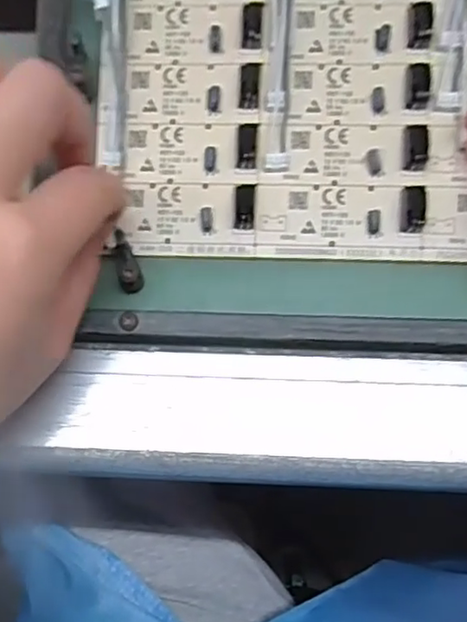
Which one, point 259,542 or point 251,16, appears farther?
point 259,542

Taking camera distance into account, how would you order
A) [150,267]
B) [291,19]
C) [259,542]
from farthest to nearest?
[259,542] > [291,19] > [150,267]

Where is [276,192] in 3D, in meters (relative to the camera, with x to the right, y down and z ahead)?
(0.015, -0.042, 0.263)

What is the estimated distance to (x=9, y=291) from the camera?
6.83 inches

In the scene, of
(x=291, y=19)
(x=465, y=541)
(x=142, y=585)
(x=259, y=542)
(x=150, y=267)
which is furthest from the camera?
(x=259, y=542)

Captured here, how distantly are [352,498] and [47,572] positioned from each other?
45.4cm

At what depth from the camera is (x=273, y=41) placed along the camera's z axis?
275mm

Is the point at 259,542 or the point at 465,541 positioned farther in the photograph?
the point at 259,542

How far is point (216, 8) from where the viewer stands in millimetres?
282

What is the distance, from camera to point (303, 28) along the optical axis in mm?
281

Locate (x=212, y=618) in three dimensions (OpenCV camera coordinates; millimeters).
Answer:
(-14, 225, 401)

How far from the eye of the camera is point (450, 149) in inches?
10.54

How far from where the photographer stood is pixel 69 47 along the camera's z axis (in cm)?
26.4

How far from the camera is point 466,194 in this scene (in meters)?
0.265

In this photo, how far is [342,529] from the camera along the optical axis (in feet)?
2.463

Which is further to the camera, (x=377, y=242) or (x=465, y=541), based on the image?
(x=465, y=541)

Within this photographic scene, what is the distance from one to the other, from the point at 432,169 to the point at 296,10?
0.084 meters

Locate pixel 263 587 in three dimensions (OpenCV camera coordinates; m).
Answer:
(0.024, 0.220, 0.442)

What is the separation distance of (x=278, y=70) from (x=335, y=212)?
0.058 m

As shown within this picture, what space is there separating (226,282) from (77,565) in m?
0.268

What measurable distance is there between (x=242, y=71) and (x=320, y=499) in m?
0.612

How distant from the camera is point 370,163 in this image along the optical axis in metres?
0.266

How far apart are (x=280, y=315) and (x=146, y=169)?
82 mm
